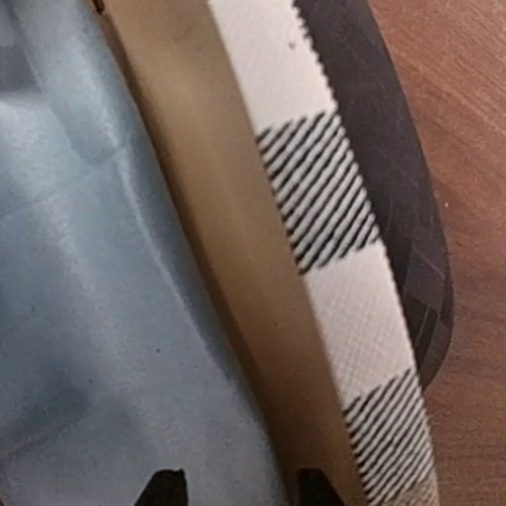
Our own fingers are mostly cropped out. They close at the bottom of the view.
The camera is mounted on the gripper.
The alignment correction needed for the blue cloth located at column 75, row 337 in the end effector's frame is 3.5 centimetres left and 1.8 centimetres up.
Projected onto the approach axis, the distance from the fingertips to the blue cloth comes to 2.6 centimetres.
